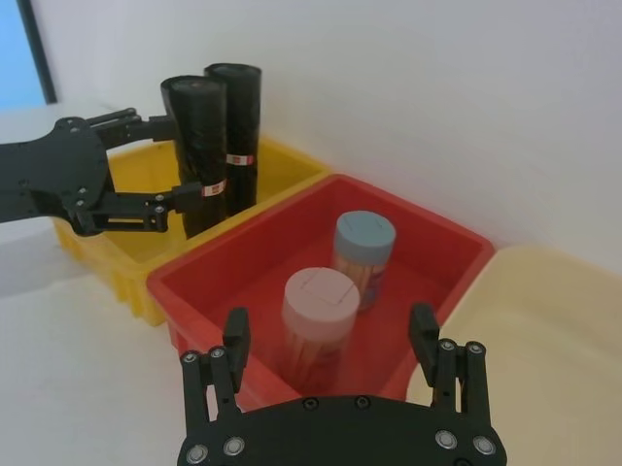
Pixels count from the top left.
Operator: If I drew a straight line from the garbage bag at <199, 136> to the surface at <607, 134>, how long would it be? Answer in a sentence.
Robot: distance from the garbage bag at <199, 136> to the surface at <607, 134> is roughly 12.1 in
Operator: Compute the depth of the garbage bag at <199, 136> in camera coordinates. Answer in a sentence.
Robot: In camera coordinates, the garbage bag at <199, 136> has a depth of 12.3 in.
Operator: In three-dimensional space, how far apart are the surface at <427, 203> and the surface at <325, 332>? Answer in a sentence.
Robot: A string stretched from the surface at <427, 203> to the surface at <325, 332> would measure 8.1 in.
